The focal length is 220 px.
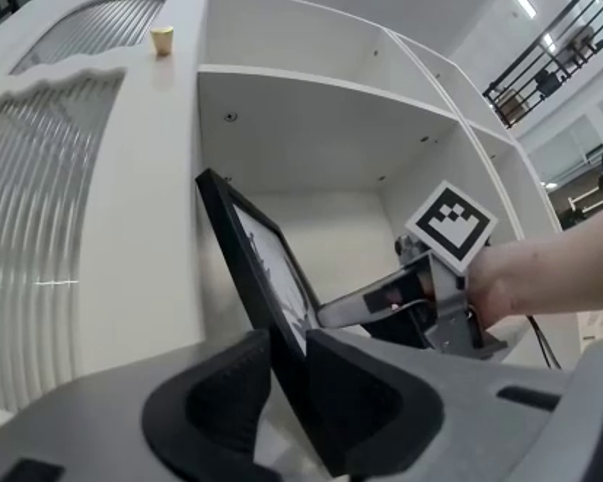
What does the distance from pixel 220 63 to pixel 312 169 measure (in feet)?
1.119

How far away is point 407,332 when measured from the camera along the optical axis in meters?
0.209

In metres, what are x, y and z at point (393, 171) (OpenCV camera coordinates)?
(0.195, -0.145, 0.431)

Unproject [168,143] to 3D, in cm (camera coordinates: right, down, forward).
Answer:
(-8.1, -5.9, 11.3)

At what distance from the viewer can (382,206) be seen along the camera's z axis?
503mm

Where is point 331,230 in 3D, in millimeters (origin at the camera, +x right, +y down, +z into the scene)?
(60, -20, 439)

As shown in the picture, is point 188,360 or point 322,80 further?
point 322,80

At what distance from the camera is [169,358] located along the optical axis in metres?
0.065

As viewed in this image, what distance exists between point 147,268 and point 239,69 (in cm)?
19.8

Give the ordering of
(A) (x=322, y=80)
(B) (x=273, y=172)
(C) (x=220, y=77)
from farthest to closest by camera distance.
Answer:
(B) (x=273, y=172) → (A) (x=322, y=80) → (C) (x=220, y=77)

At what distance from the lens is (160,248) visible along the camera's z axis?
3.77 inches

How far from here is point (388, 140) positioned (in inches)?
12.84

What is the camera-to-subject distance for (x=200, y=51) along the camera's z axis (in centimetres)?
17.3

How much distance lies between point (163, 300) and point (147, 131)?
104 millimetres

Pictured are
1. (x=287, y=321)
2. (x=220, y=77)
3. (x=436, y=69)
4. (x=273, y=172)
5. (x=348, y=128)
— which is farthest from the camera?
(x=436, y=69)

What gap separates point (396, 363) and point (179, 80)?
21.8cm

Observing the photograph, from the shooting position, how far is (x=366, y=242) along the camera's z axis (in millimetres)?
458

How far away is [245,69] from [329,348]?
0.238m

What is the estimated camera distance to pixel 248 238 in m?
0.127

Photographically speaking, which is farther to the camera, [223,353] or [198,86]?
[198,86]

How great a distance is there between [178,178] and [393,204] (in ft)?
1.515

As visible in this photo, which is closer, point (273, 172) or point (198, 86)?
point (198, 86)

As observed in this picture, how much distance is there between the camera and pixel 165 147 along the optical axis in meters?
0.112
